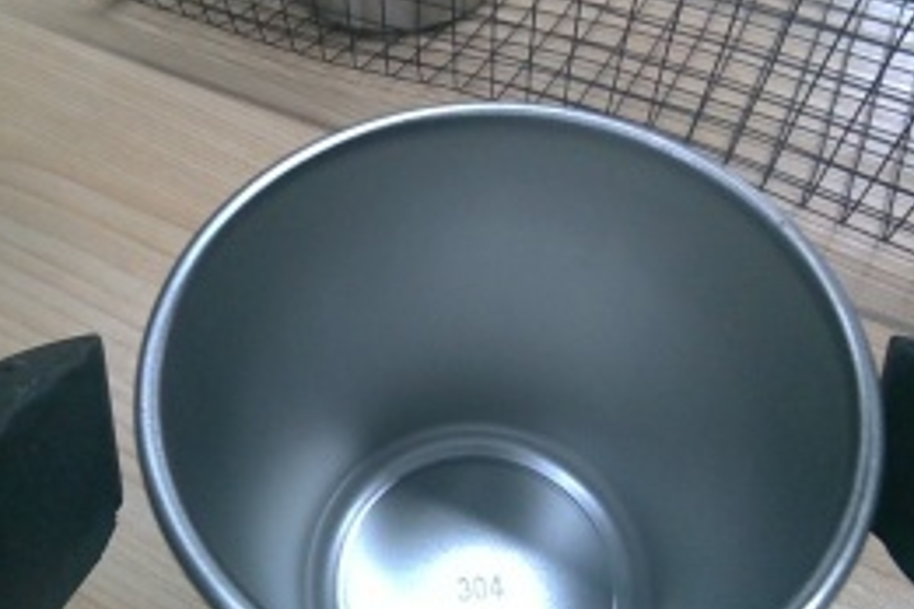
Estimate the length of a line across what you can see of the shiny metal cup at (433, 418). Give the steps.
Physical span ≈ 7.6 cm
Opposite edges: (138, 418), (877, 418)
Span in pixels = 877 − 138 = 739 px
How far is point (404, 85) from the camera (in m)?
0.279
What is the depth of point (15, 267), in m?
0.236
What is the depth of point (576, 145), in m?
0.116
